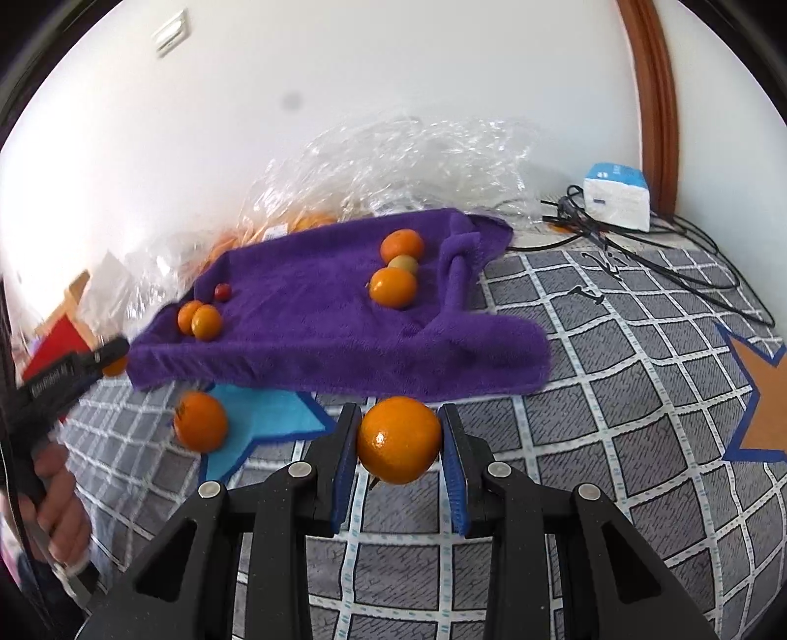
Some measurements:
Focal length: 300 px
(1) Suppose another picture is butted against this photo's right edge. Is the small red fruit seen at (222, 294) nearer that shared border than the opposite edge?
Solution: No.
(2) Which statement about distance from the camera is false: the small red fruit seen at (222, 294) is nearer or the orange seen at (400, 436) is nearer?
Solution: The small red fruit is nearer.
(3) Would a rightward swipe starting at the orange seen at (400, 436), as seen by the camera, head toward the small red fruit seen at (222, 294)?
Solution: No.
